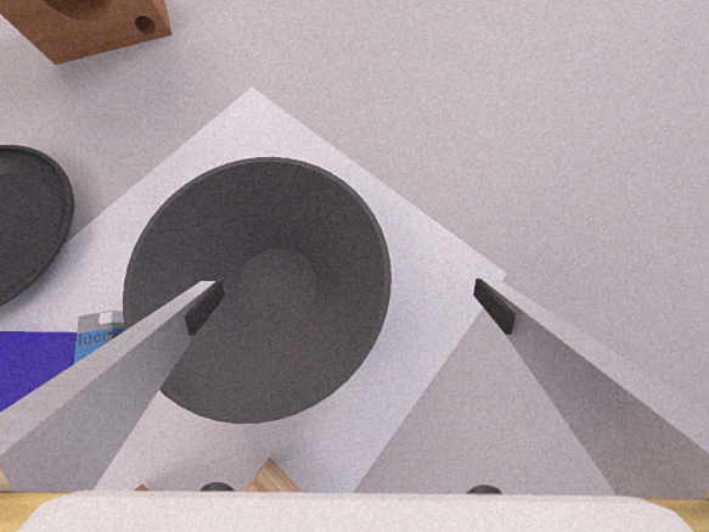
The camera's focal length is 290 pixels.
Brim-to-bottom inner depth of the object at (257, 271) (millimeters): 47
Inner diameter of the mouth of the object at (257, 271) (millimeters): 139
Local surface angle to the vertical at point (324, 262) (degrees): 43
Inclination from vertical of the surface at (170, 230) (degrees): 40
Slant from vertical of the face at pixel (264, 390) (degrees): 41
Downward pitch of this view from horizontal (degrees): 77
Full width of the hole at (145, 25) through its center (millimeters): 16
